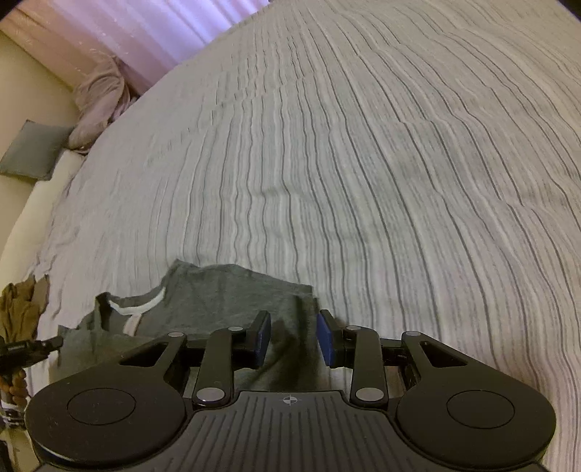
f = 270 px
1. From the camera's viewpoint, is the spot at pixel (480, 344) closer in than the spot at pixel (104, 220)?
Yes.
2. Report the depth value at the spot at pixel (261, 47).
Around 0.441 m.
3. Checking: how far is the spot at pixel (471, 62) from the spot at pixel (104, 220)?
Around 0.653 m.
4. Please determine whether the spot at pixel (471, 62) is closer to the camera than the spot at pixel (443, 333).
No.
